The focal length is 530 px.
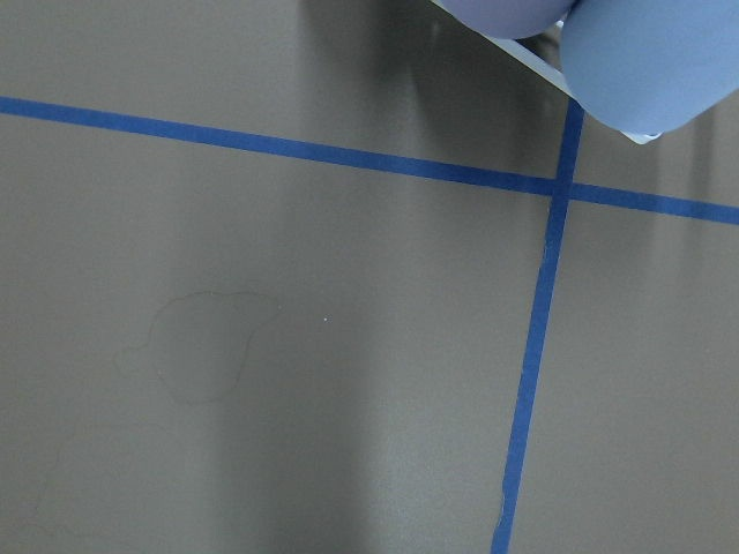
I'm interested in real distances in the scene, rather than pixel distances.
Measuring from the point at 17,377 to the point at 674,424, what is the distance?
0.399m

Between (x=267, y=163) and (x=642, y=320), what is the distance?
24.0cm

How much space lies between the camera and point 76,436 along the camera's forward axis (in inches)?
12.98

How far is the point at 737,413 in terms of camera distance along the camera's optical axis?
310 millimetres

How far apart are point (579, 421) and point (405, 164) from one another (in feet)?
0.602

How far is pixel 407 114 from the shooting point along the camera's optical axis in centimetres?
31.4

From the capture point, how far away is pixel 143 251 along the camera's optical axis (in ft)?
1.063

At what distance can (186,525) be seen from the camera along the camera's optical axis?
1.077 ft

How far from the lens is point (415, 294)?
317 mm

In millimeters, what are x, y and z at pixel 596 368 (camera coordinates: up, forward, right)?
(-55, 313, 133)

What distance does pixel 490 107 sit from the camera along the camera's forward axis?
0.312 meters

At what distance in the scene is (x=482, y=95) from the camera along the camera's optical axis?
312 mm

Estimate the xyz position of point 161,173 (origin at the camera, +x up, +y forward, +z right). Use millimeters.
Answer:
(61, 322, -126)

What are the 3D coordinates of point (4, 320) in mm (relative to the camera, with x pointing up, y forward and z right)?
(-28, 329, -227)

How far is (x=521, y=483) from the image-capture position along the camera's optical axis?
0.318m

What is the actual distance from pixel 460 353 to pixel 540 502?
0.101 metres

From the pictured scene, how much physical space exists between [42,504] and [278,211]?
0.777 feet

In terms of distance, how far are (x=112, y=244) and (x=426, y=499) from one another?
245mm
